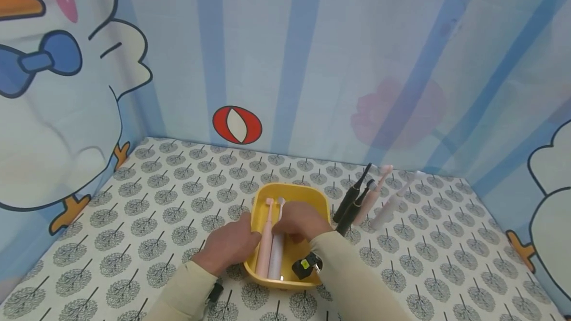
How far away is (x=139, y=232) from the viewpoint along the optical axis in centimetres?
50.3

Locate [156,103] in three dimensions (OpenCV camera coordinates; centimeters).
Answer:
(-34.9, -16.9, 67.5)

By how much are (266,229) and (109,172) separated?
0.405m

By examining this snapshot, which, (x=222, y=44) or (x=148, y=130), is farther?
(x=148, y=130)

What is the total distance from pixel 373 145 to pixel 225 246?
52.5 cm

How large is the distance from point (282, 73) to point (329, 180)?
33.7 cm

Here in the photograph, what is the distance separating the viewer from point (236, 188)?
0.632 meters

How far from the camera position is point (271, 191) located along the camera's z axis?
60.7 centimetres

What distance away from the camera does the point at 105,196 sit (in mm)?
556

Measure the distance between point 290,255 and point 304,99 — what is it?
408 mm

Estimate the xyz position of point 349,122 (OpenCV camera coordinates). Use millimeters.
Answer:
(175, -115, 680)

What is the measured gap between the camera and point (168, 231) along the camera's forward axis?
0.514 m

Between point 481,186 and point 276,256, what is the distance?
659mm

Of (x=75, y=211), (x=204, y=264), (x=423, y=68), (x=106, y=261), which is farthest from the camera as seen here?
(x=423, y=68)

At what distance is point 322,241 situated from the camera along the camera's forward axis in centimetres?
38.5

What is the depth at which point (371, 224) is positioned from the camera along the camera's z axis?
23.54 inches

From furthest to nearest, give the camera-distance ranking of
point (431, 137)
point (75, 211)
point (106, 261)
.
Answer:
point (431, 137) > point (75, 211) > point (106, 261)

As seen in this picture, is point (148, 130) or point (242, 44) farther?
point (148, 130)

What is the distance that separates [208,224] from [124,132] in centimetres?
35.1

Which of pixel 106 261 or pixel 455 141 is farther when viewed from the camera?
pixel 455 141

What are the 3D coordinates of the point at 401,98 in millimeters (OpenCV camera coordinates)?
(288, -170, 623)

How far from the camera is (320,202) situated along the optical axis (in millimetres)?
575

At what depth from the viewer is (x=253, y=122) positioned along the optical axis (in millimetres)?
690
